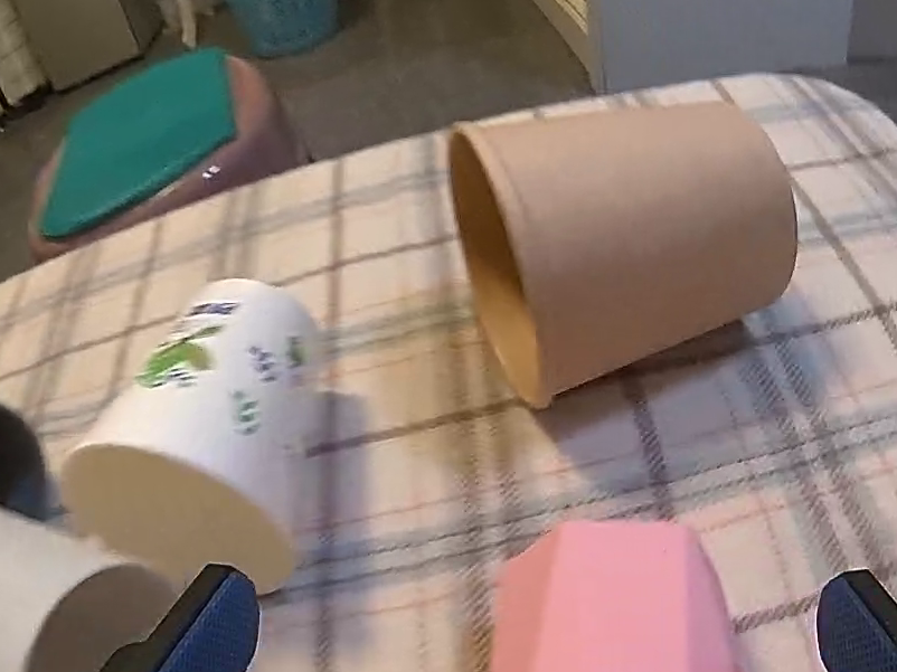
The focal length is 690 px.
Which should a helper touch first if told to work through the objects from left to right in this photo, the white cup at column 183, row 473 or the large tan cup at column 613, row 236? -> The white cup
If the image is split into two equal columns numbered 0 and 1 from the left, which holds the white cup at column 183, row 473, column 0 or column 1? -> Column 0
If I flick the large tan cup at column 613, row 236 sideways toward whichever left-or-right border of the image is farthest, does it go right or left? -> Left
